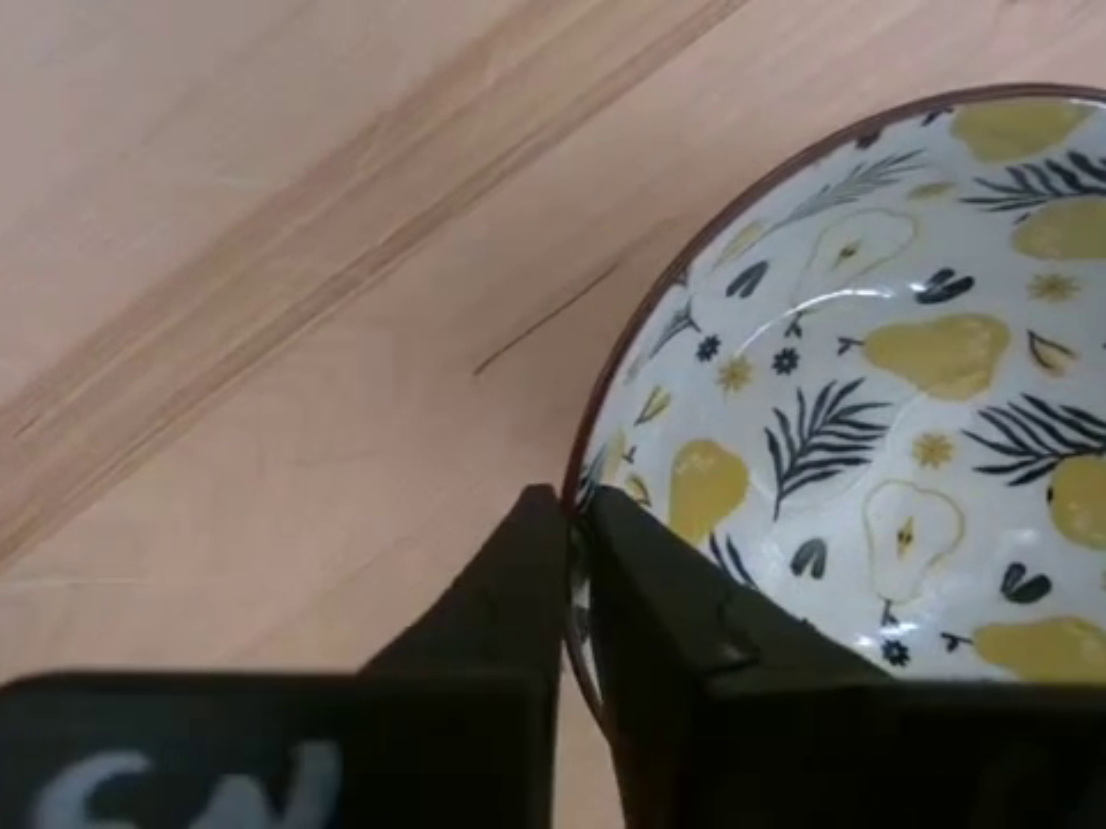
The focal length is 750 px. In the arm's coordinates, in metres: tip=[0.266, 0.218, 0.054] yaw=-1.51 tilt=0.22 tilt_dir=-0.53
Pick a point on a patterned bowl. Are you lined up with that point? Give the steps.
Patterned bowl: pixel (913, 406)
Spot straight below the gripper: (516, 463)
Error right in the image ≈ 0.075 m
Error up in the image ≈ 0.014 m
Image right, in the arm's axes = (cos(yaw), sin(yaw)) = (cos(-1.51), sin(-1.51)) = (0.061, -0.998)
Image up, in the arm's axes = (-sin(yaw), cos(yaw)) = (0.998, 0.061)
Move = error right × image right + error up × image up = 0.075 × (0.061, -0.998) + 0.014 × (0.998, 0.061) = (0.019, -0.074) m
Goal = tip + move = (0.266, 0.218) + (0.019, -0.074) = (0.285, 0.144) m
Length of the move = √(0.019² + (-0.074)²) = 0.076 m
Lined up (within 0.02 m)? 0.076 ≥ 0.02, so no
